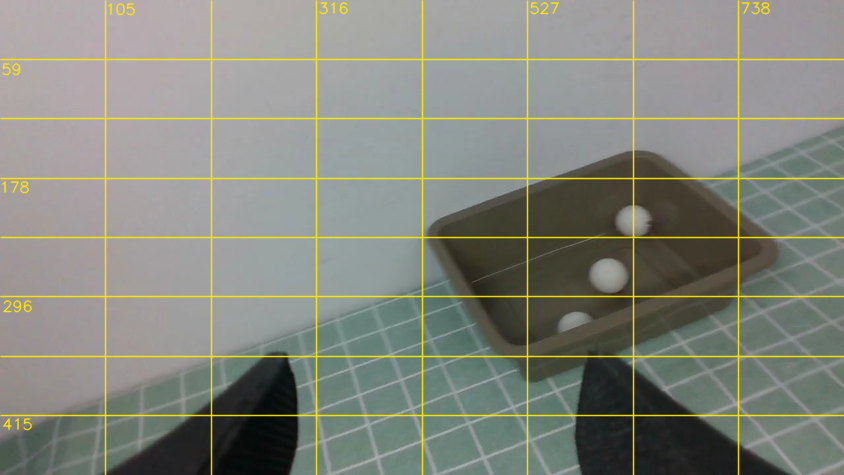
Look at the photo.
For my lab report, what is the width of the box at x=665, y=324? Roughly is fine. roughly 8 inches
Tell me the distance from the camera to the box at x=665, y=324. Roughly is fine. About 24 inches from the camera.
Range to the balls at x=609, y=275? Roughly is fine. The balls at x=609, y=275 sit about 26 inches away.
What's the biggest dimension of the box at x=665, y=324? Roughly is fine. Roughly 12 inches at its longest.
